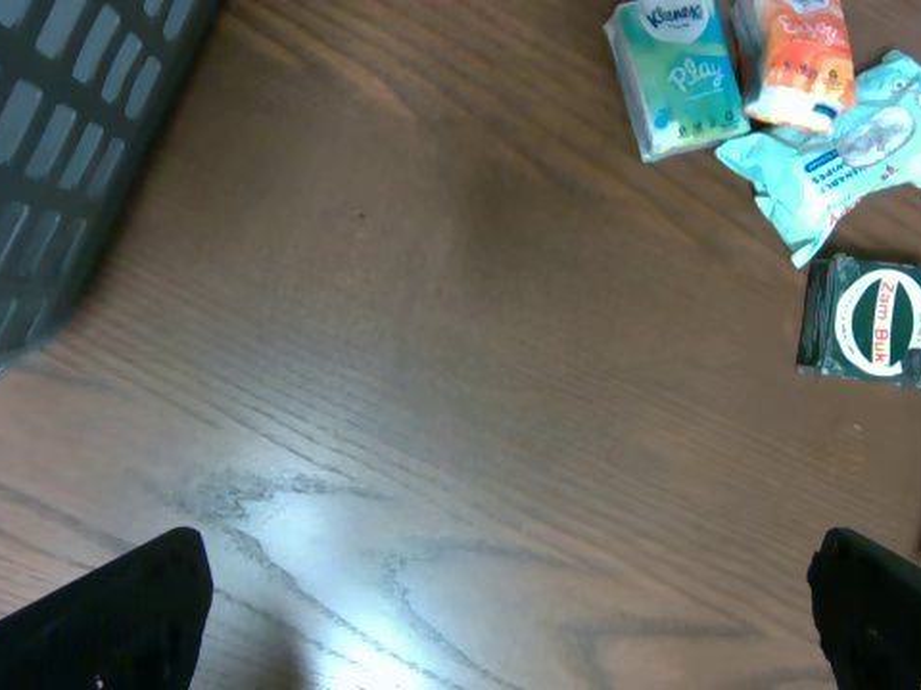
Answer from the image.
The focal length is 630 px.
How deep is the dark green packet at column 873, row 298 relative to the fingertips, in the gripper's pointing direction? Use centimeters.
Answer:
23.0
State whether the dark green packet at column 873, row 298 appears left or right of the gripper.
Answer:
right
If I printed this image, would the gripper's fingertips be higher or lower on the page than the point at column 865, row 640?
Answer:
higher
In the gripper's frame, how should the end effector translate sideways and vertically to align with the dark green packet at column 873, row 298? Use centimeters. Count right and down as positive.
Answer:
19.2, 4.7
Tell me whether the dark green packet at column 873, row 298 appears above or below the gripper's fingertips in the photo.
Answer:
above
